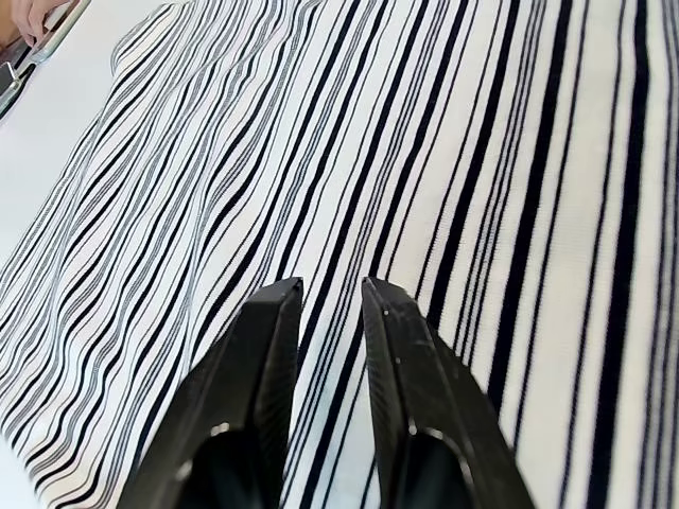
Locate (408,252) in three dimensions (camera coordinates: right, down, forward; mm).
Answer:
(28, -8, 135)

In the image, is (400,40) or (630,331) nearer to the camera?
(630,331)

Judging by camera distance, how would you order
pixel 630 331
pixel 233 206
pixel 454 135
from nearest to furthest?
pixel 630 331 → pixel 454 135 → pixel 233 206

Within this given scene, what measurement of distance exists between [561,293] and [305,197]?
0.12 m

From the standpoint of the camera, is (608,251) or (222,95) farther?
(222,95)

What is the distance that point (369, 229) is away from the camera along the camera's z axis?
14.8 centimetres

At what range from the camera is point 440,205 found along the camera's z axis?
136mm

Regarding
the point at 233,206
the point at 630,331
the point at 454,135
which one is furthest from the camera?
the point at 233,206

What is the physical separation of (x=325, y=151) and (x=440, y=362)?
0.476ft

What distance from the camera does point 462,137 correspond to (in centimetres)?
14.1

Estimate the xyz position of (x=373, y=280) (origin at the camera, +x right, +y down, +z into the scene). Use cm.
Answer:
(0.9, 0.2, 8.9)

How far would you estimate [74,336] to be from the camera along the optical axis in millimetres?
226

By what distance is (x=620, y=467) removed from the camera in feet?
0.29

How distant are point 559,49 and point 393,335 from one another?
0.15m

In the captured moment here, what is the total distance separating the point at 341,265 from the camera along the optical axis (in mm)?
149

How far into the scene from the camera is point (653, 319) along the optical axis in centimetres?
9.7

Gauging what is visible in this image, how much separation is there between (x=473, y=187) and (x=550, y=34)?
0.08 metres

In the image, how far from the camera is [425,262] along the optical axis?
0.427 feet

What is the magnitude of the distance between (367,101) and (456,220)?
90mm

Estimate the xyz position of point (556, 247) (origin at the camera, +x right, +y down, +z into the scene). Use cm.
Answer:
(7.5, -0.9, 11.2)

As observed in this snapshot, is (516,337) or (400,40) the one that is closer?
(516,337)

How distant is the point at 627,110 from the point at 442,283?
0.301ft

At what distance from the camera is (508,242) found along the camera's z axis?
0.12 m
